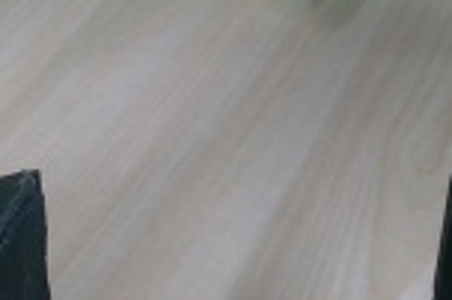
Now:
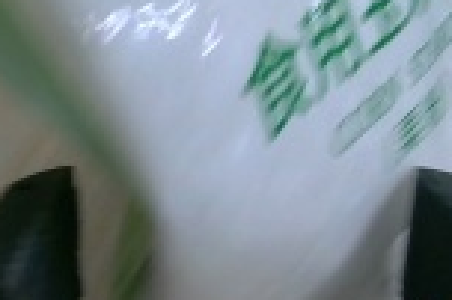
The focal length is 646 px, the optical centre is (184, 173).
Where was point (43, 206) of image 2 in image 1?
on the gripper
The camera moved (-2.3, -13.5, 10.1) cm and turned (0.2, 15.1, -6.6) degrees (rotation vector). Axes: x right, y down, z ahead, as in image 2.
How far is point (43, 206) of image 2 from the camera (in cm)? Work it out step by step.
In image 1: it moves with the camera, so can't triangulate
Depth by eye ≈ 8.5 cm
